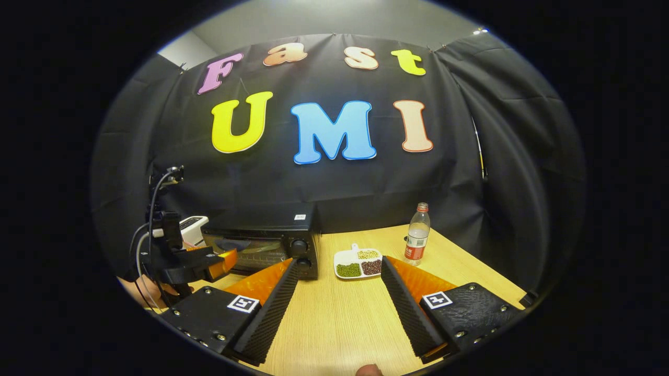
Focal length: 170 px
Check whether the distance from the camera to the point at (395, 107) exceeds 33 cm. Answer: Yes
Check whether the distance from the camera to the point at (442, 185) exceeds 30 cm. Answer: Yes
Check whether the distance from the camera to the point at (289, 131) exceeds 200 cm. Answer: No
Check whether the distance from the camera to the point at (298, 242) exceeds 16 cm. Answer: Yes
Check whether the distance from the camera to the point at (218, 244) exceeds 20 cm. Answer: Yes
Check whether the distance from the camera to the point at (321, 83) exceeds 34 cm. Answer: Yes
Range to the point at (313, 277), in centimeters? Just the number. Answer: 42.5
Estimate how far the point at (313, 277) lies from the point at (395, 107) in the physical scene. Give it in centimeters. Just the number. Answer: 81.4
